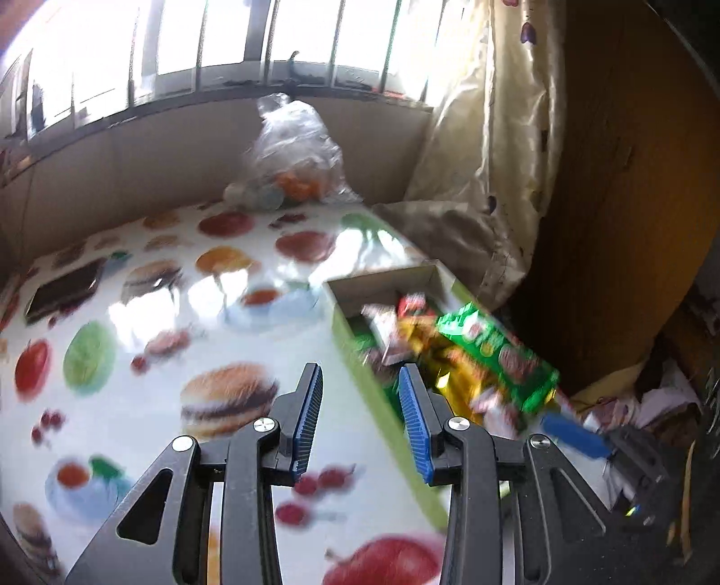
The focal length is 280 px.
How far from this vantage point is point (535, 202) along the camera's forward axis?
0.530 meters

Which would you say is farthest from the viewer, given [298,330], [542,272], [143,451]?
[542,272]

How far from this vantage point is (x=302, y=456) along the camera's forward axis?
2.91 inches

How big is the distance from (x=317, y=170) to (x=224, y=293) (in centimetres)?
24.8

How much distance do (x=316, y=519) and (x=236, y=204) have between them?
467 millimetres

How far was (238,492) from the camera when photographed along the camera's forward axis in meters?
0.050

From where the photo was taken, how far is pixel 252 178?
1.356 ft

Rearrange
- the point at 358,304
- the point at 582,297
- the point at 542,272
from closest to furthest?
1. the point at 358,304
2. the point at 582,297
3. the point at 542,272

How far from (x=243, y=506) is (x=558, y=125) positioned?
754mm

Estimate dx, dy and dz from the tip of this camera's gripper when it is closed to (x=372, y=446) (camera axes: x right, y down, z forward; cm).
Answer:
(1.2, 7.8, 6.5)

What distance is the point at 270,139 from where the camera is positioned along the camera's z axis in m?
0.370

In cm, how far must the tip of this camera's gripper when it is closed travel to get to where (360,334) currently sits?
14.2

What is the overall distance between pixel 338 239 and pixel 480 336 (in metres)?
0.254

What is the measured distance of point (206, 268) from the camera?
318mm

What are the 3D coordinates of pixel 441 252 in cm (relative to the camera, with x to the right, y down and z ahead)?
(19.7, -11.8, 62.4)

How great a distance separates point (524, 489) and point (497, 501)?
14 millimetres

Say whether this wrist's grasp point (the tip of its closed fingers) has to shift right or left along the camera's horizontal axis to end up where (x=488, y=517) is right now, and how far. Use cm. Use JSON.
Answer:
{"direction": "right", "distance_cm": 2.9}

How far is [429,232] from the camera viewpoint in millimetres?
622

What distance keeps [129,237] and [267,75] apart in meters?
0.409

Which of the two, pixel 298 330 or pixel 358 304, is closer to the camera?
pixel 298 330

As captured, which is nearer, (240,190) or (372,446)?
(372,446)

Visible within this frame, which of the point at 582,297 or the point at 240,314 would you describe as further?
the point at 582,297

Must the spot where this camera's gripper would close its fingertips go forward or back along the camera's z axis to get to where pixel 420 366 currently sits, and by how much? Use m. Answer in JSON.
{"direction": "forward", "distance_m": 0.102}

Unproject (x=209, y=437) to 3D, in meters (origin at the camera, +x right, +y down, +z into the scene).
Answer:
(-0.116, 0.106, 0.176)

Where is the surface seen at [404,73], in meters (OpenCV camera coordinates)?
(0.124, -0.606, 0.537)

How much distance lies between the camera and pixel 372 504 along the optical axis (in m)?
0.161

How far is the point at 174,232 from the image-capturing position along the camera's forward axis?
14.59 inches
